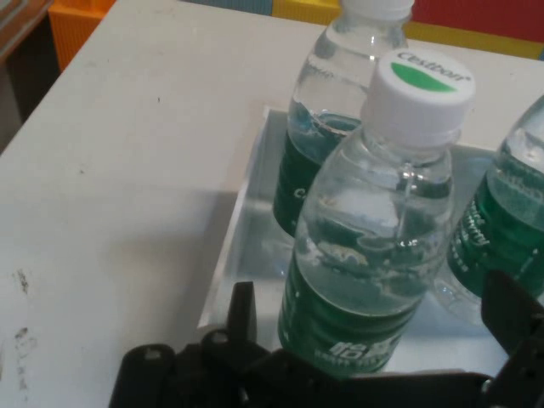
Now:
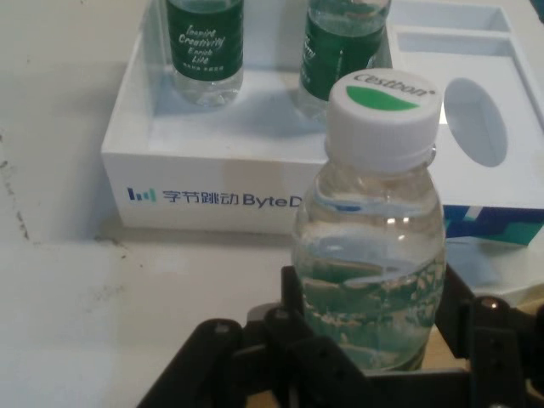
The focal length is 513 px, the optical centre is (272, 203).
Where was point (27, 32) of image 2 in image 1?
[89, 132]
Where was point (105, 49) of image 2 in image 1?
[182, 168]
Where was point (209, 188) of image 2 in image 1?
out of view
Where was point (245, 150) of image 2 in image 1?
hidden
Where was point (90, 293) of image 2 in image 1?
out of view
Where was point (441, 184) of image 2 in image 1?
out of view
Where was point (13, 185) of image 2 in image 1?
[29, 369]
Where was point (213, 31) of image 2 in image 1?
hidden
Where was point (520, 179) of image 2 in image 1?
out of view
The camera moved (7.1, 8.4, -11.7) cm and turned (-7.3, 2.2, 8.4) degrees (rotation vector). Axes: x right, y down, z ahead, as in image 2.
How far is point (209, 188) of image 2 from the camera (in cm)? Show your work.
In image 1: out of view, so can't triangulate
Estimated depth ≈ 33.7 cm
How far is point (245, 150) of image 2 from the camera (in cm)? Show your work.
In image 1: hidden, so can't triangulate
Estimated depth ≈ 42.6 cm
